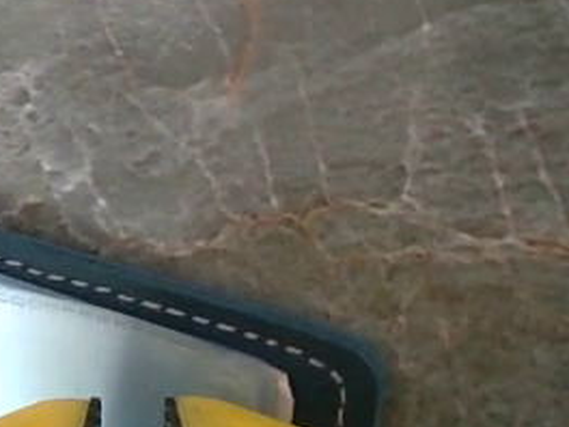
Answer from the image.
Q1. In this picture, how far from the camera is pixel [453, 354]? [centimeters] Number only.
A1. 9.0

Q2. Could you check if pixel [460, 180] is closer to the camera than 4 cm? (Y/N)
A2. N

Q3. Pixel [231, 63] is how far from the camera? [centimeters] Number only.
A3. 8.9

